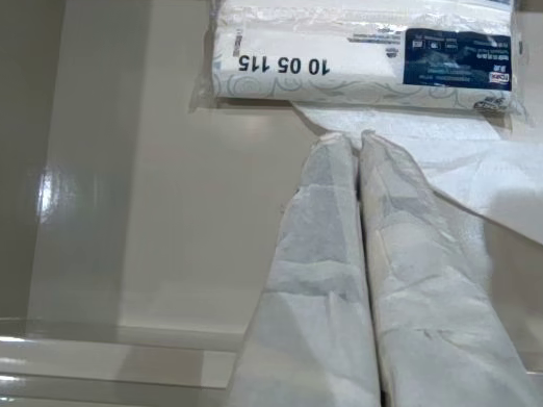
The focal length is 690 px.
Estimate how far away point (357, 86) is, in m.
0.426
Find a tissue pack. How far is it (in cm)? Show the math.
Pixel: (366, 30)
Edges: (210, 24), (518, 34)
Span in the image = √((518 - 210)² + (34 - 24)²) = 308 px
Real span ≈ 19.4 cm
Depth = focal length · real span / span in the image = 690 · 19.4 / 308 = 43.5 cm
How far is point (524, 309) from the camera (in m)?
0.434
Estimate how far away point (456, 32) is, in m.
0.425
